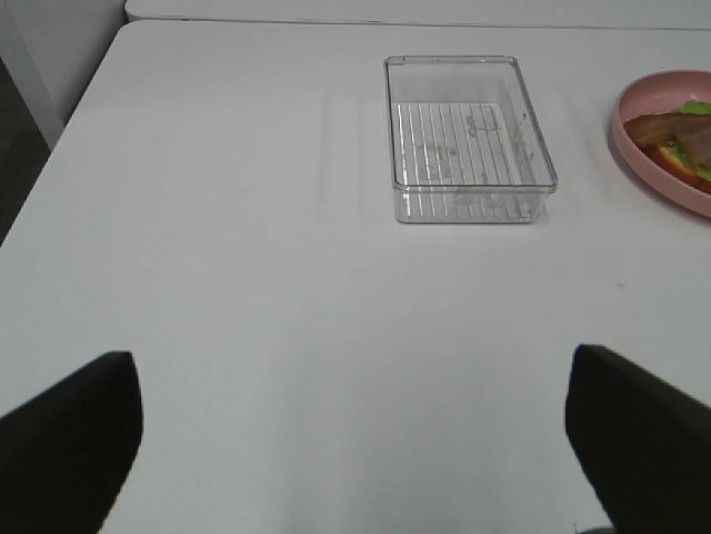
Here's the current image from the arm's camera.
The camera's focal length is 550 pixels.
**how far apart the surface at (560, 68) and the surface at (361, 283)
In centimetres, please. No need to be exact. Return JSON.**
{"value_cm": 38}

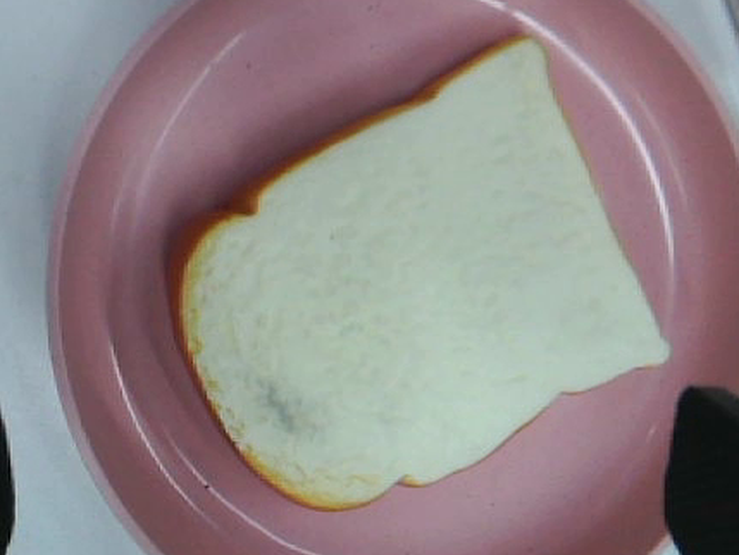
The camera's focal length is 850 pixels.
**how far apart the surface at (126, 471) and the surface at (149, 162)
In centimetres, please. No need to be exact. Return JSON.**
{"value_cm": 9}

